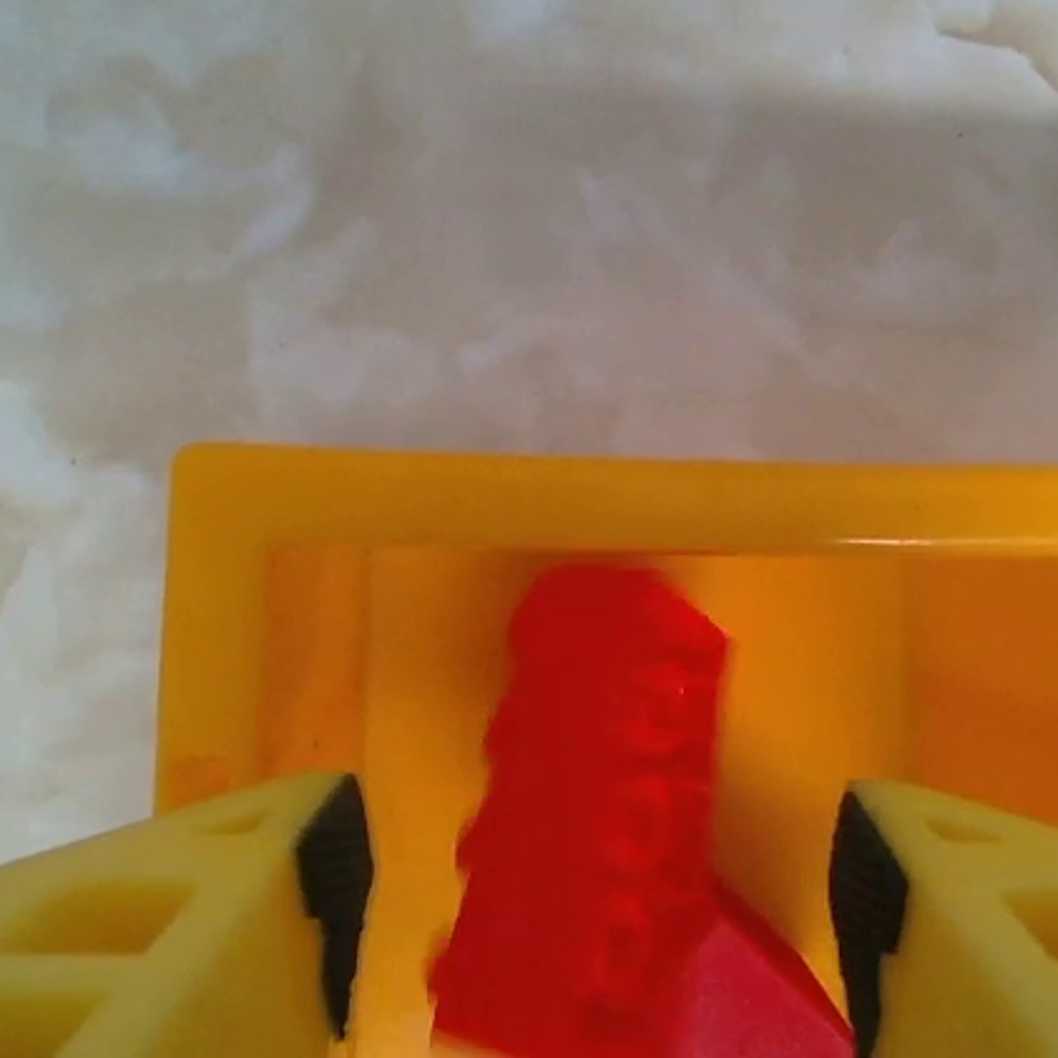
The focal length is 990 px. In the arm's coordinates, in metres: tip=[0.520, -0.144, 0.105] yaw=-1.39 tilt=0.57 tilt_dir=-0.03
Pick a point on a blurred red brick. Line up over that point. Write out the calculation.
Blurred red brick: pixel (596, 807)
Spot straight below the gripper: (563, 751)
Gap right in the image ~ 0.005 m
Gap up in the image ~ -0.007 m
Image right, in the arm's axes = (cos(yaw), sin(yaw)) = (cos(-1.39), sin(-1.39)) = (0.180, -0.984)
Image up, in the arm's axes = (-sin(yaw), cos(yaw)) = (0.984, 0.180)
Move = gap right * image right + gap up * image up = 0.005 * (0.180, -0.984) + (-0.007) * (0.984, 0.180) = (-0.006, -0.006) m
Target = tip + move = (0.520, -0.144) + (-0.006, -0.006) = (0.514, -0.150) m
Distance to move = sqrt((-0.006)**2 + (-0.006)**2) = 0.008 m
Already lined up (within 0.02 m)? 0.008 < 0.02, so yes
